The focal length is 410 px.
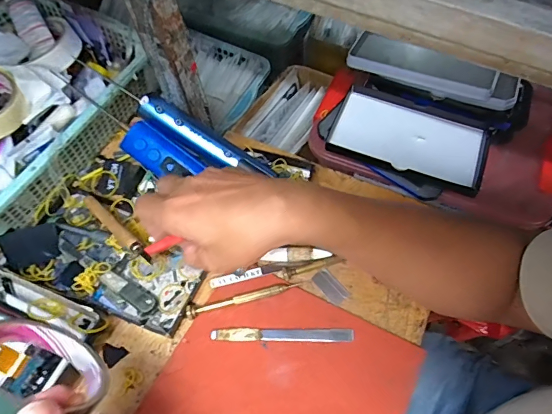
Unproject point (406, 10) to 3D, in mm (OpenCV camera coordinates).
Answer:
(88, -132, 264)

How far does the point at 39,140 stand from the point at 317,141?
294 mm

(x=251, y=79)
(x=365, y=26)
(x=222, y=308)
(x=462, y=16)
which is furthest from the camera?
(x=251, y=79)

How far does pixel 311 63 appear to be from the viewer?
0.718 meters

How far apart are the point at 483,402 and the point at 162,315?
1.228ft

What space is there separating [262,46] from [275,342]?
1.716 ft

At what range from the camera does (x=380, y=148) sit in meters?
0.468

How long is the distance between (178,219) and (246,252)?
0.187 ft

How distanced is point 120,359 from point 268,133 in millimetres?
351

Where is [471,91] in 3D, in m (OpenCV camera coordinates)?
(0.223, -0.132, 0.439)

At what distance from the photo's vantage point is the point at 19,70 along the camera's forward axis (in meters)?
0.437

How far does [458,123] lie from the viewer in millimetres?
476

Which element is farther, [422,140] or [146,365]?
[422,140]

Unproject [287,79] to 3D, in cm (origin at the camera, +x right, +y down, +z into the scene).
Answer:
(2.0, -19.8, 63.5)

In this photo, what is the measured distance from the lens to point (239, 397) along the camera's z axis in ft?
1.169

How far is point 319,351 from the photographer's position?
0.366m

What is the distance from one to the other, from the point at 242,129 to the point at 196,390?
0.354 meters

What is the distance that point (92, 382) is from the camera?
310 mm

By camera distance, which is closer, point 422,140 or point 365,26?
point 365,26

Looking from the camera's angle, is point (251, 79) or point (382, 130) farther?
point (251, 79)

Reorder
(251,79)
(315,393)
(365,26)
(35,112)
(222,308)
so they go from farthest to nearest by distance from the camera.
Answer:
(251,79) → (35,112) → (222,308) → (315,393) → (365,26)

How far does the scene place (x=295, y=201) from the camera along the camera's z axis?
0.304 meters

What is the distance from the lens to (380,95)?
1.658ft
